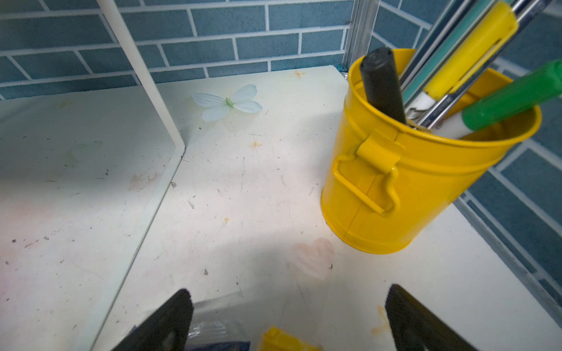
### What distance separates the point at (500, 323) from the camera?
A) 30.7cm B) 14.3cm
B) 14.3cm

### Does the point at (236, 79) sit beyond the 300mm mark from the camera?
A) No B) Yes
B) Yes

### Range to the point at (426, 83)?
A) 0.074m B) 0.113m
B) 0.113m

